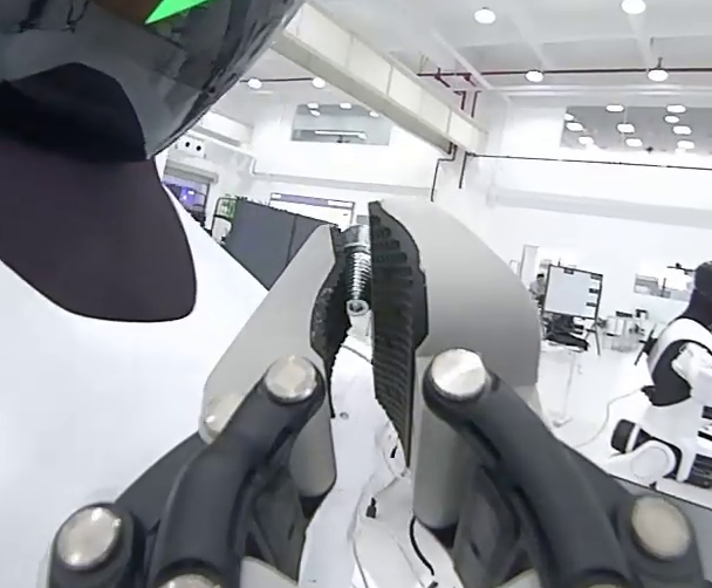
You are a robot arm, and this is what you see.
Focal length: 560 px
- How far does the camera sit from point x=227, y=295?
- Somewhere near 27.8 cm.
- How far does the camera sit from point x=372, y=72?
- Somewhere near 715.5 cm.
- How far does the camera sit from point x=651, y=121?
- Somewhere near 706.0 cm.
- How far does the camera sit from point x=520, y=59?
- Somewhere near 737.4 cm.
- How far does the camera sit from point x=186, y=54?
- Somewhere near 24.0 cm.
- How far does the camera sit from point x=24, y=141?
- Somewhere near 23.7 cm.
